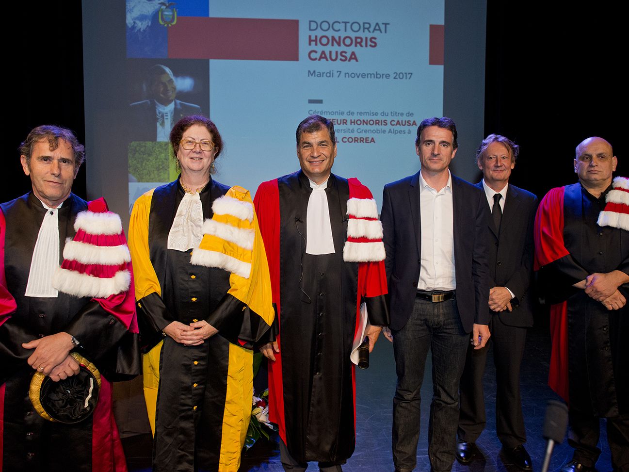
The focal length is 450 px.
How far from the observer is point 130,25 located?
477cm

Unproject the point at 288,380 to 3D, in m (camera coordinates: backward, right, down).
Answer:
(-2.27, -0.13, 0.73)

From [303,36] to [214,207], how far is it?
346cm

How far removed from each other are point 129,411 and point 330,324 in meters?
1.58

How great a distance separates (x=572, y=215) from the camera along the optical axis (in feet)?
8.53

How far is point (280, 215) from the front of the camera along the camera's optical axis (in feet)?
7.54

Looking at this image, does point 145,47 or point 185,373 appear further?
point 145,47

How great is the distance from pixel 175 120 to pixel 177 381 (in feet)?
11.7

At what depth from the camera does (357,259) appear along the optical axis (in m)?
2.20

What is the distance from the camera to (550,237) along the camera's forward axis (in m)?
2.57

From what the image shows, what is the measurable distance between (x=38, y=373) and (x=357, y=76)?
4.13 m

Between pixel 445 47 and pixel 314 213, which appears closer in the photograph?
pixel 314 213

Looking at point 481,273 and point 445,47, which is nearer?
point 481,273

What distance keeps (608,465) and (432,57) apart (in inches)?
160

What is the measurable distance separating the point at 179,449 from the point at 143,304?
26.6 inches

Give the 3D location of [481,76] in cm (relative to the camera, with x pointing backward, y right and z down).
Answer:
(-512, 190, -181)

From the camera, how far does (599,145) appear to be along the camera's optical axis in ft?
8.39

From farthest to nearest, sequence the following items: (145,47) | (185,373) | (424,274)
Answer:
(145,47) → (424,274) → (185,373)

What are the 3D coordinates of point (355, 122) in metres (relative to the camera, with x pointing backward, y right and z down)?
(-4.92, 0.45, -1.24)

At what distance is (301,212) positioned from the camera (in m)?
2.28

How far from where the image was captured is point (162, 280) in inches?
80.0

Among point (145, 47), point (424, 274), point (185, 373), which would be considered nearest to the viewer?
point (185, 373)

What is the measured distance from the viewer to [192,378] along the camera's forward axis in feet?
6.64
